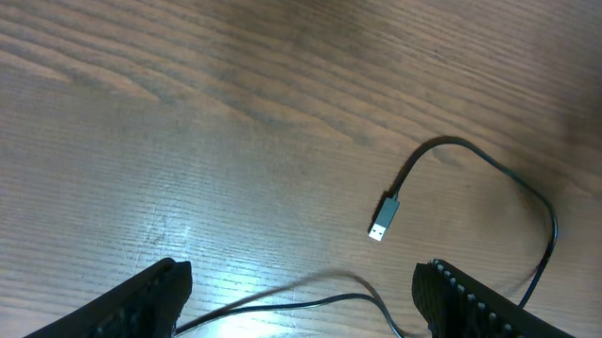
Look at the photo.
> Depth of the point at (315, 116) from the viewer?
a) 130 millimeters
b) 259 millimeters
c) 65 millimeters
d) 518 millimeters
b) 259 millimeters
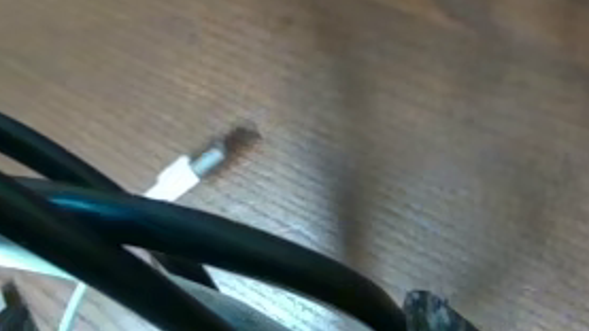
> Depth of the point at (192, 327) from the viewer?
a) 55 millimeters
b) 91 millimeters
b) 91 millimeters
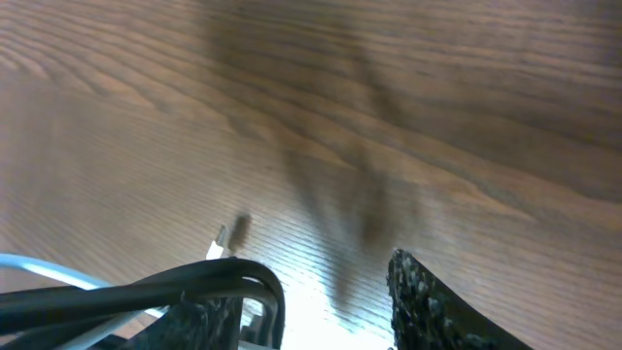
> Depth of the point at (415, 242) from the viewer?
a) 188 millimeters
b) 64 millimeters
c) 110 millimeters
a) 188 millimeters
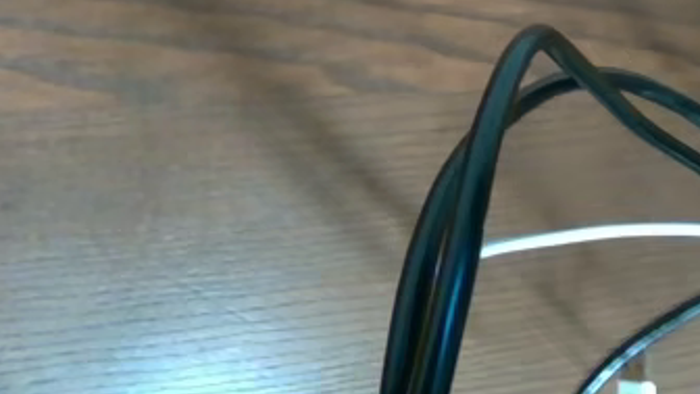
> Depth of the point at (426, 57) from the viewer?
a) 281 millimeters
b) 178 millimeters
a) 281 millimeters
